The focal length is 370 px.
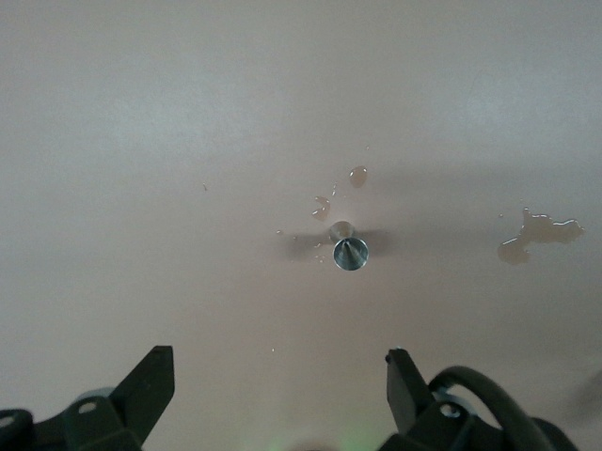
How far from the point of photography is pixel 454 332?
0.649 metres

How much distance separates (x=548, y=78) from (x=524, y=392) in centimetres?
55.3

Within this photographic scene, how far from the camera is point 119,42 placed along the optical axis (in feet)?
1.761

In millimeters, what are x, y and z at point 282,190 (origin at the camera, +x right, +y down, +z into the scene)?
(-34, -63, 589)

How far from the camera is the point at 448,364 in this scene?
663 millimetres

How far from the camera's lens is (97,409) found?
10.5cm

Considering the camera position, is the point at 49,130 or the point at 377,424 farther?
the point at 377,424

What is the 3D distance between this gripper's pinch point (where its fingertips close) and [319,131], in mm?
460

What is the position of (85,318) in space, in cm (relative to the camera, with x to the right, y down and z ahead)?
(-38.5, 15.8, 63.7)

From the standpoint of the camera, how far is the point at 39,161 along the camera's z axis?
1.886 ft

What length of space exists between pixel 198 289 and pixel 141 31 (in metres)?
0.412

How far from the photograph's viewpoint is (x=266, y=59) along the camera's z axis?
54.4cm

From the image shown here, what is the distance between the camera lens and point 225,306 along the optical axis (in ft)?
2.079

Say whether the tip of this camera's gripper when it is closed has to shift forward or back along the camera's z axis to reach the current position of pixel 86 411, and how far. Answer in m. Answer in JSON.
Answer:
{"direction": "back", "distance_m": 0.061}

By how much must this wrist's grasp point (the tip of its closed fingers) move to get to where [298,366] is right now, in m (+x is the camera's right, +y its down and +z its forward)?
(0.001, 0.188, 0.497)

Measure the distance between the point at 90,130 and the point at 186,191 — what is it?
173mm

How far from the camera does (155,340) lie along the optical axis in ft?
2.125

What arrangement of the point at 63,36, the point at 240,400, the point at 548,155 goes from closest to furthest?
the point at 63,36 < the point at 548,155 < the point at 240,400

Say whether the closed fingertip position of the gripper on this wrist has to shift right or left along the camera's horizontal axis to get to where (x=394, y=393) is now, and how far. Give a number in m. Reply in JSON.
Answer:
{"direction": "right", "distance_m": 0.048}

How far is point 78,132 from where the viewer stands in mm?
565

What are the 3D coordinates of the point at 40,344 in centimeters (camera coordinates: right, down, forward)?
(-47.1, 20.6, 64.8)

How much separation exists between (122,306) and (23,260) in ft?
0.593

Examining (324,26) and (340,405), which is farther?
(340,405)

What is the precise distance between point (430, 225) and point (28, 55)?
2.207ft

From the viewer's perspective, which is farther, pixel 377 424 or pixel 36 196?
pixel 377 424

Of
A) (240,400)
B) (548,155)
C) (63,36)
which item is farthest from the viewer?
(240,400)

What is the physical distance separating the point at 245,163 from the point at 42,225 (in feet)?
1.160
